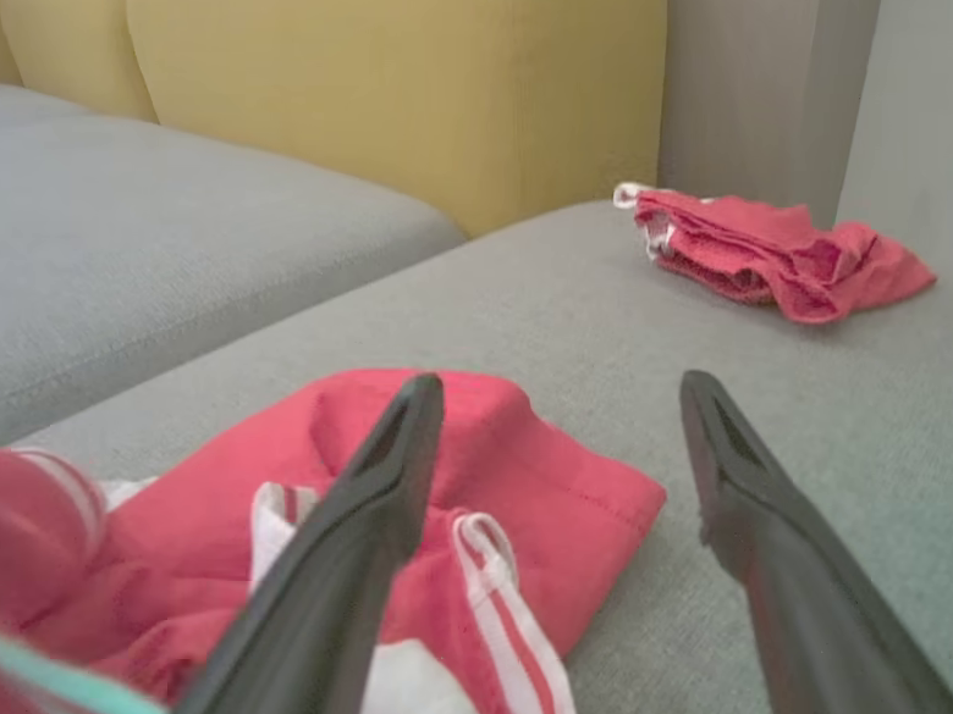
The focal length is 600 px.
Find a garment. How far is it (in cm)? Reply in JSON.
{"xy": [750, 248], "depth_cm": 33.9}
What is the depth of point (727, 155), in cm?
80.9
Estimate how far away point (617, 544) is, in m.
0.180
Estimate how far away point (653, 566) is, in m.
0.201
